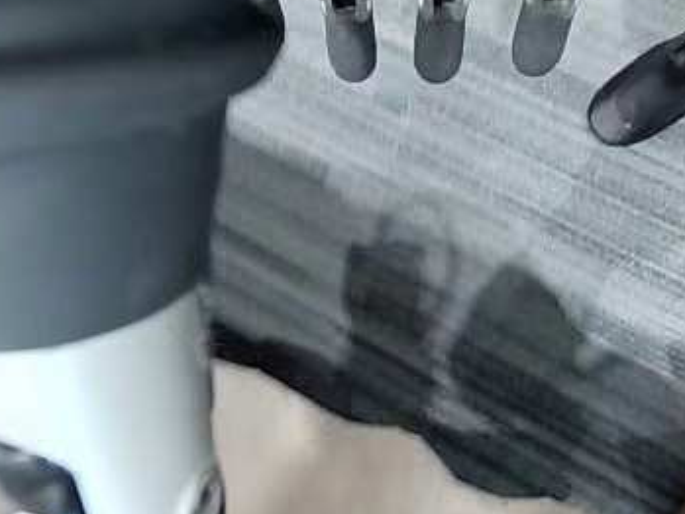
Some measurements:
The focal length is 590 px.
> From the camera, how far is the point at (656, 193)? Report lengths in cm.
The depth is 55.0 centimeters.
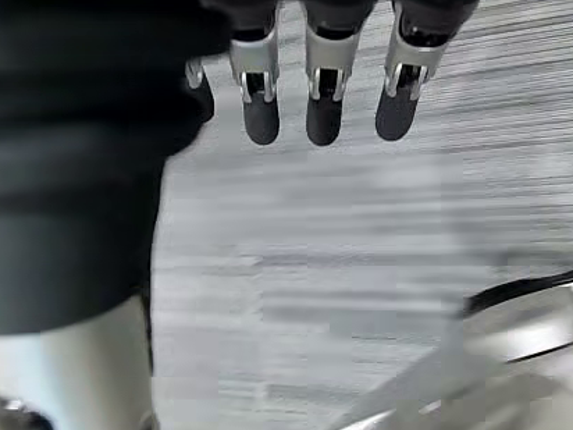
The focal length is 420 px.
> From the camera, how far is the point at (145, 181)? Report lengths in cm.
The depth is 6.1 centimeters.
